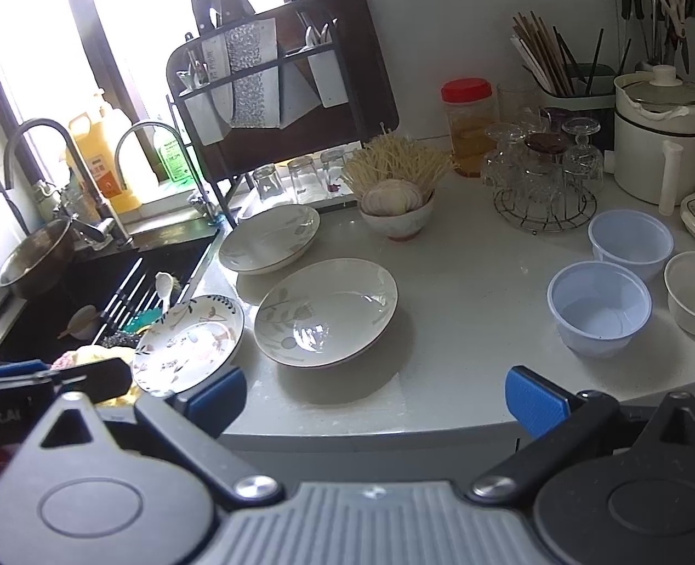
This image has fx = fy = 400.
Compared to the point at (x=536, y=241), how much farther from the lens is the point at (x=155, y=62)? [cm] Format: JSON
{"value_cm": 30.4}
